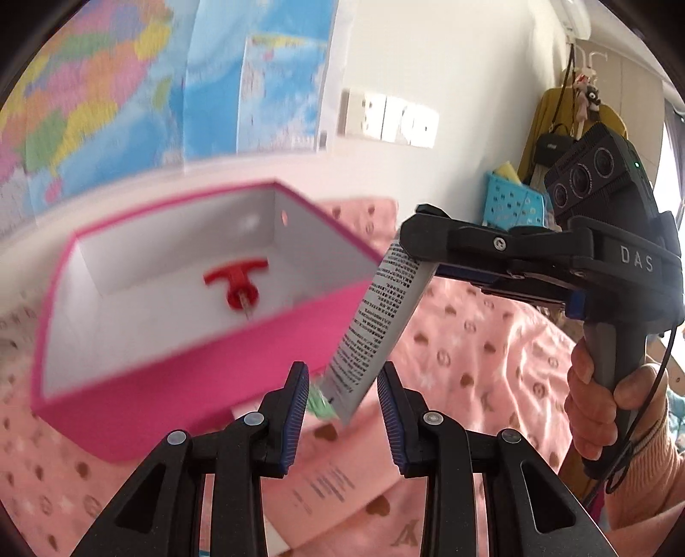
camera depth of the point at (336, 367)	4.7 inches.
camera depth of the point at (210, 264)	13.3 inches.
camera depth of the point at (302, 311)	6.3 inches.
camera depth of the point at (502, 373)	9.9 inches.
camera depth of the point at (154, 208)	9.7 inches.
